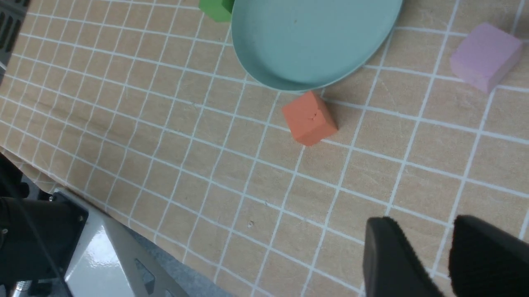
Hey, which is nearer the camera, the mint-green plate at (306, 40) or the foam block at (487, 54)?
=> the foam block
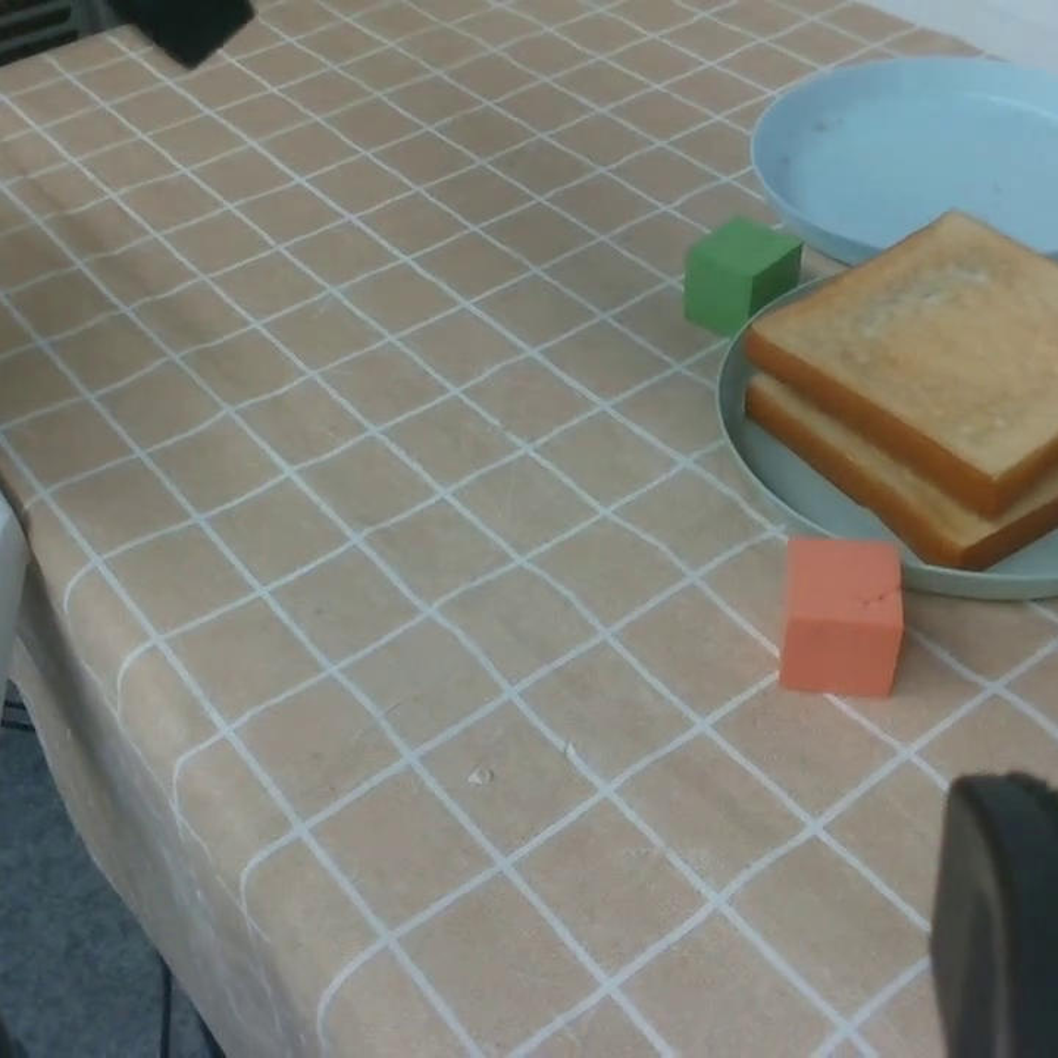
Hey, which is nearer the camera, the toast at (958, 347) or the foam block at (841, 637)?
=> the foam block
